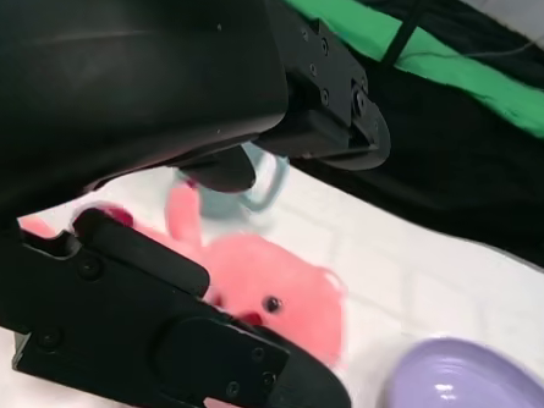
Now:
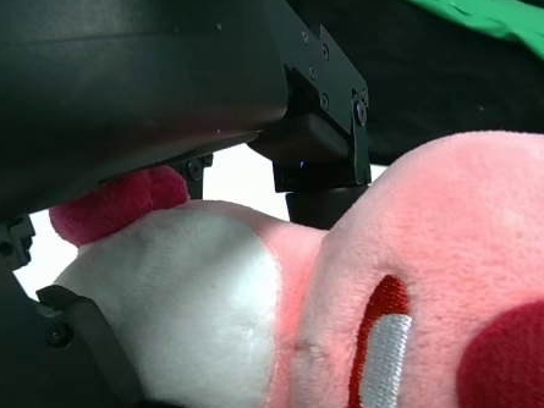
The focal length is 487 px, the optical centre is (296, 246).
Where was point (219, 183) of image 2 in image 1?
[356, 245]
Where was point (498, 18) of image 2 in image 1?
[539, 122]
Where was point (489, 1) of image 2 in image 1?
[530, 101]
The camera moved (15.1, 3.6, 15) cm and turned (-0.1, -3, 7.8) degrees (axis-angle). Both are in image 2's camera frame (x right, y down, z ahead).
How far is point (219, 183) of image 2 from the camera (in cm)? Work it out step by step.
In image 1: (356, 245)
Lens distortion: small
With the camera's turn undone = (356, 245) rotated by (0.1, 3, -7.8) degrees = (381, 234)
Disparity in x = 381 - 219 = 162 px
Pixels from centre = 381 - 296 = 85 px
Depth = (focal length * move right - pixels from centre * move ahead) / disparity = (487 * 15.1 - 85 * 15) / 162 = (7353.7 - 1275) / 162 = 6078.7 / 162 = 37.5 cm
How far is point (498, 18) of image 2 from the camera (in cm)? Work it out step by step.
In image 1: (539, 122)
Lens distortion: small
With the camera's turn undone = (539, 122) rotated by (0.1, 3, -7.8) degrees = (552, 83)
Disparity in y = 83 - 18 = 65 px
Pixels from centre = 83 - 246 = -163 px
Depth = (focal length * move down - pixels from centre * move ahead) / disparity = (487 * 3.6 - (-163) * 15) / 65 = (1753.2 - (-2445)) / 65 = 4198.2 / 65 = 64.6 cm
